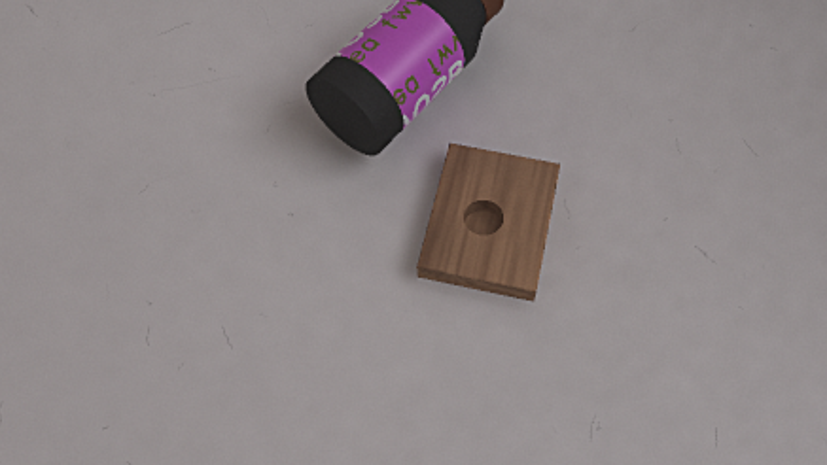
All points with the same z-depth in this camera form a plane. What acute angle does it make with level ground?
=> Around 27°.
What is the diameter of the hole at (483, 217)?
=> Around 17 millimeters.
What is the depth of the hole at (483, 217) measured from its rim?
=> Around 10 millimeters.
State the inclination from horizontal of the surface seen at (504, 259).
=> Around 0°.
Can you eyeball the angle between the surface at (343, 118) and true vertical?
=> Around 0°.
